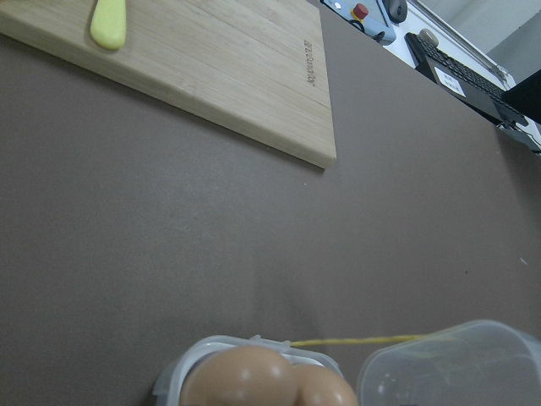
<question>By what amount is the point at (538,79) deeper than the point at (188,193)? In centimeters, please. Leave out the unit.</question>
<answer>40.6</answer>
